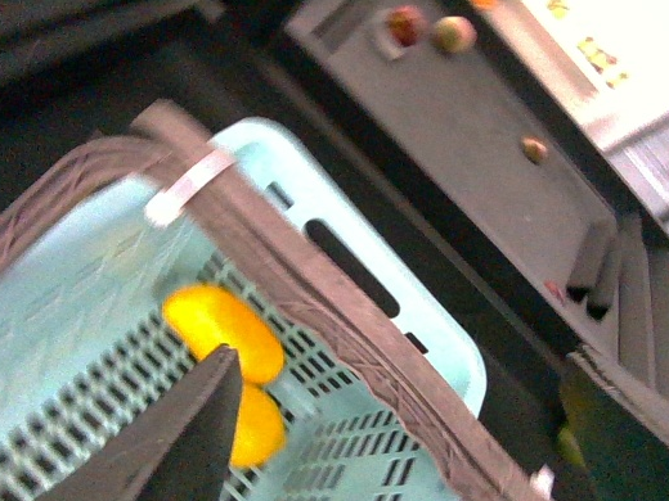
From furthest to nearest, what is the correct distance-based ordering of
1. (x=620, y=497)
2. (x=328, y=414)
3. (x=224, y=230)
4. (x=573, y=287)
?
(x=573, y=287) → (x=328, y=414) → (x=224, y=230) → (x=620, y=497)

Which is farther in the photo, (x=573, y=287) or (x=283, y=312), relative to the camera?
(x=573, y=287)

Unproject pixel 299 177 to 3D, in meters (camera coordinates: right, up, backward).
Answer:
(-0.027, 0.056, -0.401)

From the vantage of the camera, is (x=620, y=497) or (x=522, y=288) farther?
(x=522, y=288)

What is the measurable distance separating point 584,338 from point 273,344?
1.989 ft

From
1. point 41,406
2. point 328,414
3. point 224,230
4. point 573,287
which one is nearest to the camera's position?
point 224,230

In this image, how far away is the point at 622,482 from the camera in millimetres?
81

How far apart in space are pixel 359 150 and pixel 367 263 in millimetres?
399

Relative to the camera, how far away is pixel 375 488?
38.7 centimetres

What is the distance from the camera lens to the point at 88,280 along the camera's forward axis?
281 millimetres

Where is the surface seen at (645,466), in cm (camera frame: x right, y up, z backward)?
(4.7, -3.3, -7.5)

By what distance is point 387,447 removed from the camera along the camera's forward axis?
0.420 m

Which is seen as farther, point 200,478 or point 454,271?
point 454,271

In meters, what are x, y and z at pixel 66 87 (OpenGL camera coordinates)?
(-0.267, 0.162, -0.520)

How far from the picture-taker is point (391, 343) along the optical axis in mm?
207

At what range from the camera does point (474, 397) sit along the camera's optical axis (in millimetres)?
396

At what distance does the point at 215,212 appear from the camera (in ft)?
0.648

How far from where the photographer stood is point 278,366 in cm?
47.1

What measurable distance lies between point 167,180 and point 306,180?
21.7 centimetres

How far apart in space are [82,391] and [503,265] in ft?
2.072

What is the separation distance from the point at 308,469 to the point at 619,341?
2.812ft

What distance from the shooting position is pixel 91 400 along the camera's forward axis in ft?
1.338
